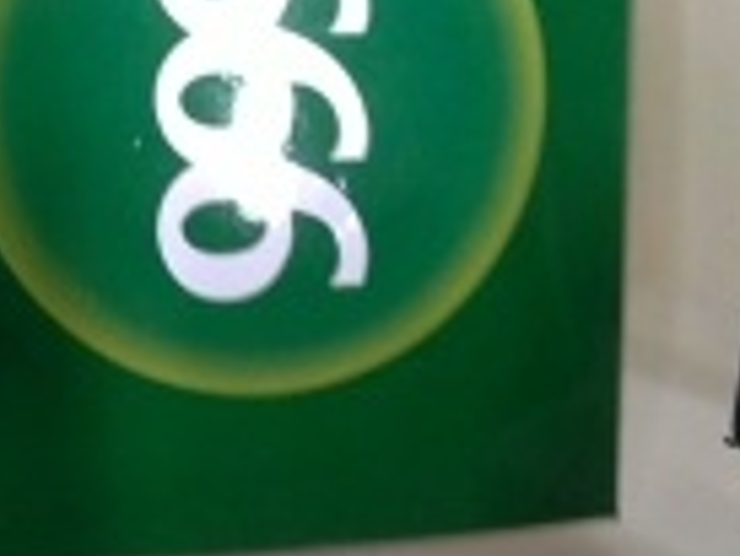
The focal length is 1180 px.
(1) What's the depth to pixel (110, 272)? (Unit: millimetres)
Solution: 100 millimetres
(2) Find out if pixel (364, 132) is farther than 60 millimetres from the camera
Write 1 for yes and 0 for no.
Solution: 1
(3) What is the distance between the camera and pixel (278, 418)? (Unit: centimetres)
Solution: 11 centimetres
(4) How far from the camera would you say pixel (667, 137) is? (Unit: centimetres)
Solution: 21 centimetres
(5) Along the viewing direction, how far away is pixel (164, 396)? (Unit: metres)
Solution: 0.11 metres
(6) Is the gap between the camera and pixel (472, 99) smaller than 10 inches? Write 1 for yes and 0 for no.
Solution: 1
